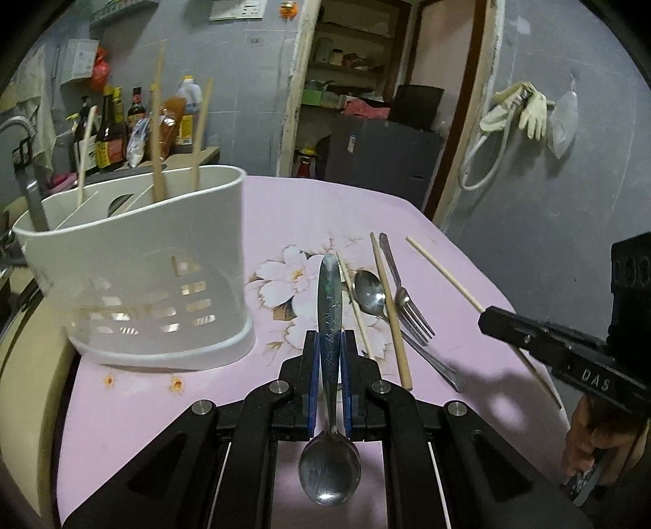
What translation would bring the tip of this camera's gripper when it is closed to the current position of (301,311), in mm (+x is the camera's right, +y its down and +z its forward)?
(-22, -2, 89)

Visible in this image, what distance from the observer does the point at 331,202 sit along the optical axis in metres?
0.41

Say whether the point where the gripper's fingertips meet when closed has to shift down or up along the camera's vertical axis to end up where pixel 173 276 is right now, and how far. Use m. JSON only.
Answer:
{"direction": "up", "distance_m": 0.033}

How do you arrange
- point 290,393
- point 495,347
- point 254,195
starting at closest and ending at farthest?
point 290,393
point 495,347
point 254,195

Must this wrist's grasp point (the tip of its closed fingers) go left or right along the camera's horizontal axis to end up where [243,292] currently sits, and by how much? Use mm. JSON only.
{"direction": "left", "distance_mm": 55}

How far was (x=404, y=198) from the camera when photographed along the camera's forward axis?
1.33 meters

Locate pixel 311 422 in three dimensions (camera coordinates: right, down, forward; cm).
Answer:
(-0.5, 4.6, 6.8)

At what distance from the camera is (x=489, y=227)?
0.87 m

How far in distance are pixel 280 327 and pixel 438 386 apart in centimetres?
14.3

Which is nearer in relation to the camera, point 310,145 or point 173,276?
point 173,276

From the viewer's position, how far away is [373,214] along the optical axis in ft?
1.35

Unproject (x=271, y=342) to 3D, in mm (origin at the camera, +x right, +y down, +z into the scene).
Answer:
(-44, 54, 191)

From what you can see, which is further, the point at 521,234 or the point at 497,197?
the point at 497,197

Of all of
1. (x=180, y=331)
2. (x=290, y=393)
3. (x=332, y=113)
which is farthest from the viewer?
(x=332, y=113)

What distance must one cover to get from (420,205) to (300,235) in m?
1.26

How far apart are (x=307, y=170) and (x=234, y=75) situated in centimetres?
116.4

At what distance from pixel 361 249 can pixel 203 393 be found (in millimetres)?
247

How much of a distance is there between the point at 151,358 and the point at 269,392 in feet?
0.40

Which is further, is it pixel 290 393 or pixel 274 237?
pixel 274 237

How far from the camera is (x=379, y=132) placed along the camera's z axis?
1068mm

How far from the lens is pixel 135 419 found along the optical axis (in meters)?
0.11

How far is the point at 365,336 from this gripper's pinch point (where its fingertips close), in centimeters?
8.8

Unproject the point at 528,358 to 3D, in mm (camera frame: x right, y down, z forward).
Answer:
(235, 98, 208)

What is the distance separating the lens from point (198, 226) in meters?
0.10

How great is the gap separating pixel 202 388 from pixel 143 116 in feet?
2.80

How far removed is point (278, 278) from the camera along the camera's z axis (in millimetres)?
250

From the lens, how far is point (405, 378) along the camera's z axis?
182mm
